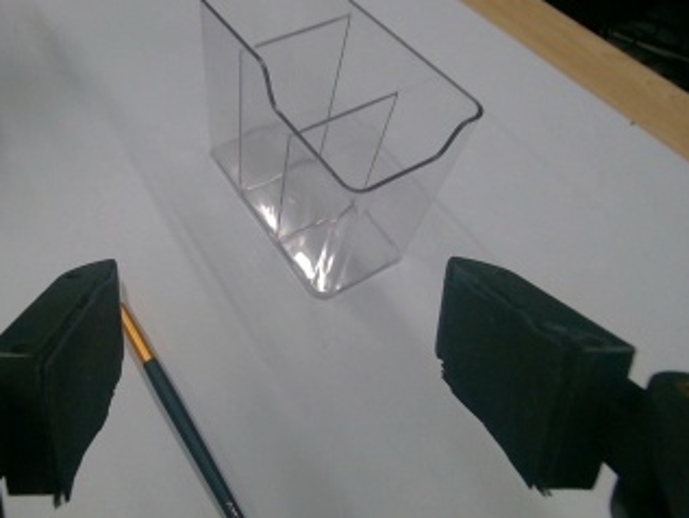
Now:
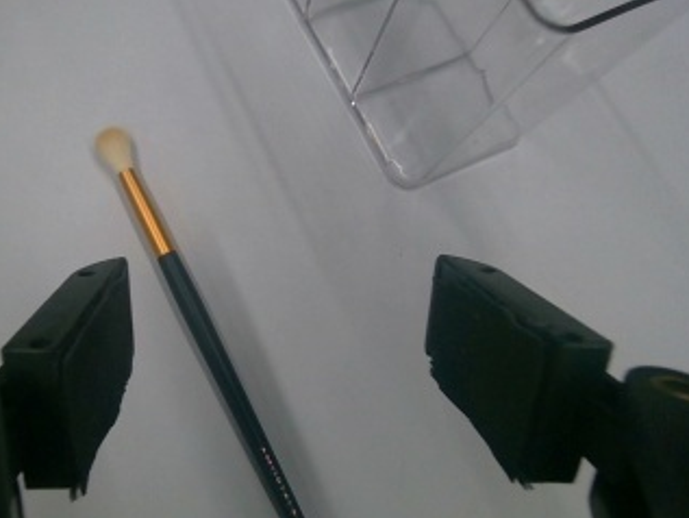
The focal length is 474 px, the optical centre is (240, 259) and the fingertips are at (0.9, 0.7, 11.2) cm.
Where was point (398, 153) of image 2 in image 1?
[314, 275]
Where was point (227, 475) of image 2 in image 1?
out of view
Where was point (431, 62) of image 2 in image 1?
[332, 211]
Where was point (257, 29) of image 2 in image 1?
[207, 202]
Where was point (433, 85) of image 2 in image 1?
[333, 227]
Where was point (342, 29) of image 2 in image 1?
[266, 197]
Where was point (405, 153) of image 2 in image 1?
[319, 274]
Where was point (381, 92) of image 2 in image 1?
[296, 235]
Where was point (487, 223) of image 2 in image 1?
[389, 318]
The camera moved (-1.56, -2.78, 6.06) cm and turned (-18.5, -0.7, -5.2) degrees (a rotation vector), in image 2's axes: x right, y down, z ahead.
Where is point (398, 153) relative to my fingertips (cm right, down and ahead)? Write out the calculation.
In image 1: (314, 275)
Lens distortion: small
With the camera's turn undone = (314, 275) rotated by (18.5, 0.7, 5.2) degrees = (328, 125)
Shift in x = 328 - 398 = -70 px
Pixels from centre = 328 - 240 = 88 px
Depth = (focal length * move right - pixels from centre * move ahead) / shift = (474 * (-1.56) - 88 * 6.06) / (-70) = (-739.44 - 533.28) / (-70) = -1272.72 / (-70) = 18.2 cm
Right of the camera = (x - centre x) * depth / focal length = (398 - 240) * 18.2 / 474 = 6.1 cm
Down from the camera = (y - centre y) * depth / focal length = (153 - 259) * 18.2 / 474 = -4.1 cm
Offset = (right, down, depth) - fingertips = (6.1, -4.1, 18.2) - (0.9, 0.7, 11.2) = (5.2, -4.8, 7.0) cm
Would the fingertips close on that exact spot? no
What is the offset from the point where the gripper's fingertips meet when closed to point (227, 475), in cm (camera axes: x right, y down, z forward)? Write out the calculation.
In image 1: out of view, so can't triangulate
Depth by eye ~ 15.6 cm
Right of the camera = (x - centre x) * depth / focal length = (227 - 240) * 15.6 / 474 = -0.4 cm
Down from the camera = (y - centre y) * depth / focal length = (475 - 259) * 15.6 / 474 = 7.1 cm
Offset = (right, down, depth) - fingertips = (-0.4, 7.1, 15.6) - (0.9, 0.7, 11.2) = (-1.3, 6.4, 4.4) cm
Would the fingertips close on that exact spot? no
